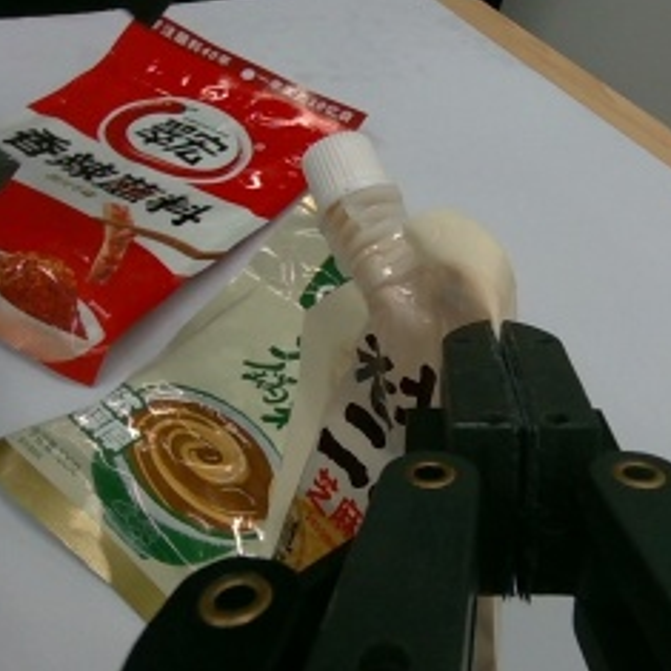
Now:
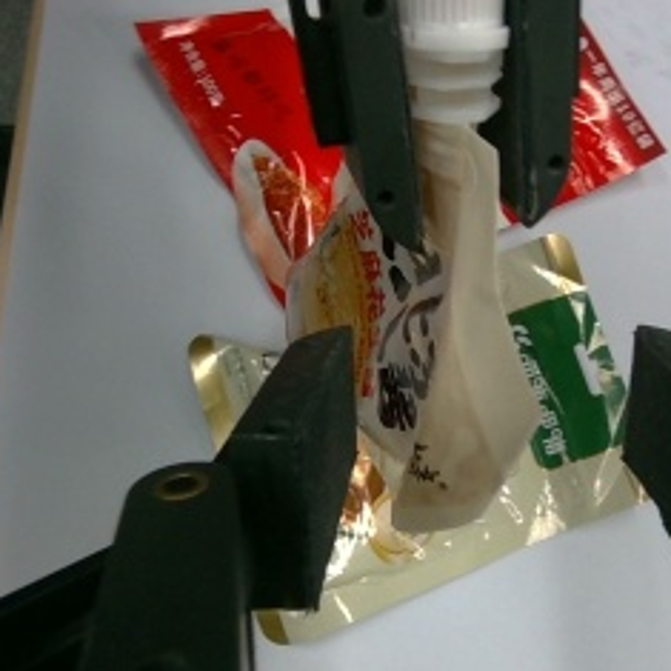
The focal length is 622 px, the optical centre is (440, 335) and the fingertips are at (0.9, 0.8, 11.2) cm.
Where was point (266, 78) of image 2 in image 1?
out of view
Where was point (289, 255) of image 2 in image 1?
[65, 328]
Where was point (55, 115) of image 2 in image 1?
out of view
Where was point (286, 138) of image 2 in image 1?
out of view
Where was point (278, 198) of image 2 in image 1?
[15, 284]
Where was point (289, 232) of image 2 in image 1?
[44, 306]
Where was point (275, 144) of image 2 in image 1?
out of view
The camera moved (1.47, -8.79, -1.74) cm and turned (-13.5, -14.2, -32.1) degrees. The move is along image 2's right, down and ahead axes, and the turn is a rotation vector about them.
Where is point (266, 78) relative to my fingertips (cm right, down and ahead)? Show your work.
In image 1: out of view, so can't triangulate
Depth by eye ≈ 28.8 cm
Right of the camera = (x - centre x) · depth / focal length = (266 - 440) · 28.8 / 622 = -8.1 cm
Down from the camera = (y - centre y) · depth / focal length = (78 - 335) · 28.8 / 622 = -11.9 cm
From the fingertips = (right, down, depth) - fingertips = (-8.1, -11.9, 28.8) - (0.9, 0.8, 11.2) = (-9.0, -12.7, 17.6) cm
Between the fingers? no
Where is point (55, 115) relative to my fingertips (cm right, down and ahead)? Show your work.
In image 1: out of view, so can't triangulate
Depth by eye ≈ 27.4 cm
Right of the camera ≈ -17.1 cm
Down from the camera ≈ -9.8 cm
From the fingertips = (right, down, depth) - fingertips = (-17.1, -9.8, 27.4) - (0.9, 0.8, 11.2) = (-18.0, -10.6, 16.2) cm
Between the fingers? no
